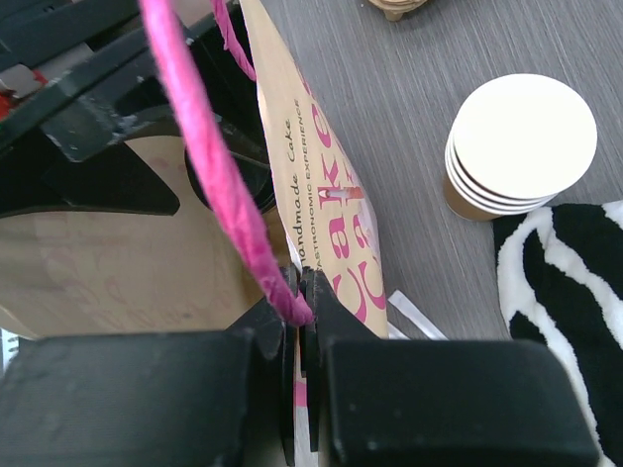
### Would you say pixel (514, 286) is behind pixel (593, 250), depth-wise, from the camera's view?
yes

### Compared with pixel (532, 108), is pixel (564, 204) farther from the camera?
yes

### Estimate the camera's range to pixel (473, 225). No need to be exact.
375 mm

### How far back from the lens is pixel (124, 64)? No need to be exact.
99 mm

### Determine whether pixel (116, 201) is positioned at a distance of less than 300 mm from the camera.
yes

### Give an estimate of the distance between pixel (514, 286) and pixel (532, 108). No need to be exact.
163 mm

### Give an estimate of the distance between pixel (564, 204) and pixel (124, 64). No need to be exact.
362 mm

